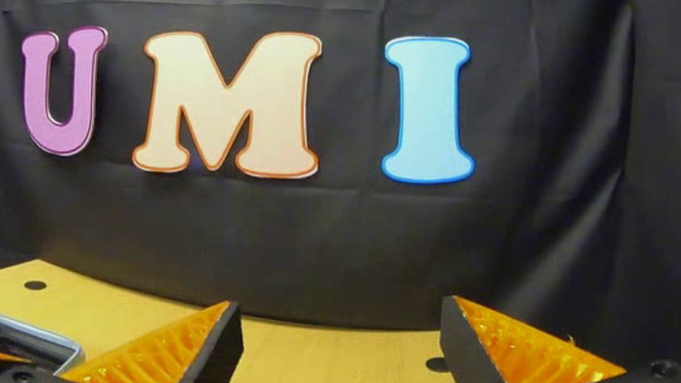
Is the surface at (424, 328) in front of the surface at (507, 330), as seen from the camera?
No
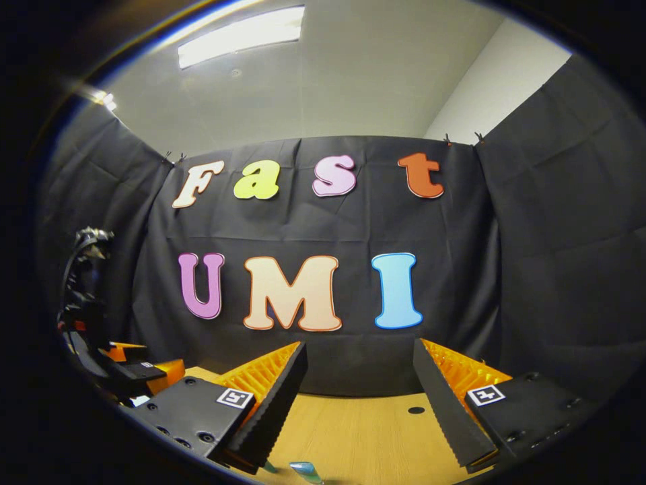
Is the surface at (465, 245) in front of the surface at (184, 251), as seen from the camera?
Yes
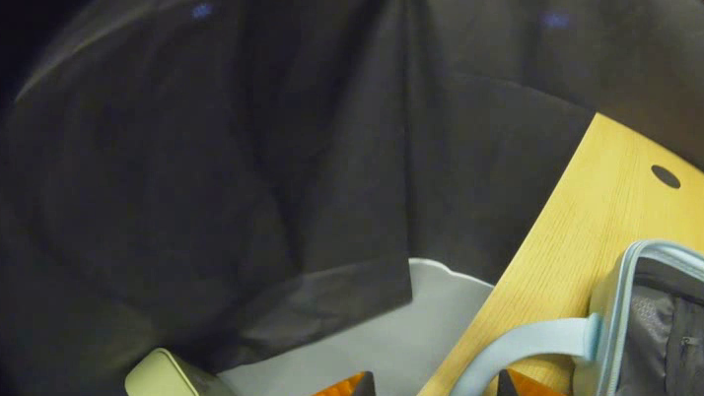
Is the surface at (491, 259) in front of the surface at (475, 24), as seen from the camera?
No
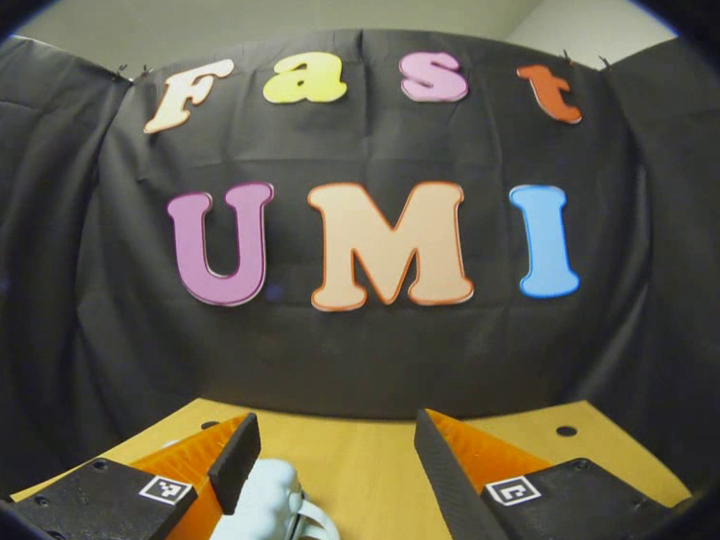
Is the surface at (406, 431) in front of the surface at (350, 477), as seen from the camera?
No
